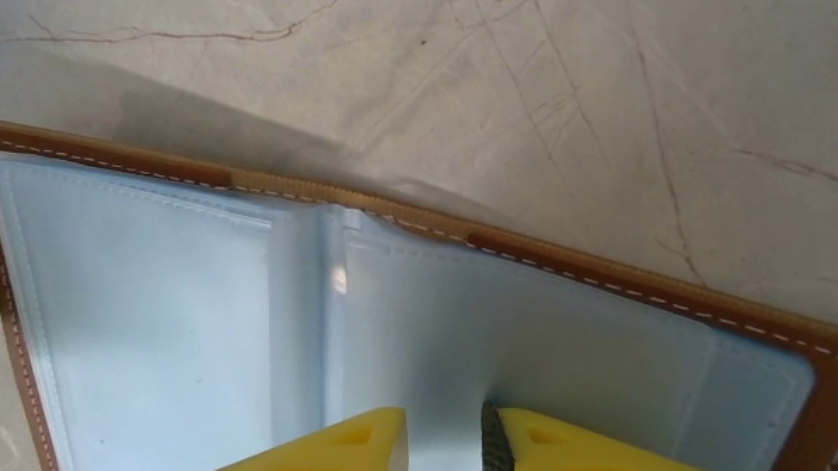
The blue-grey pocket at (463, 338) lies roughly 0.018m from the fingertips.
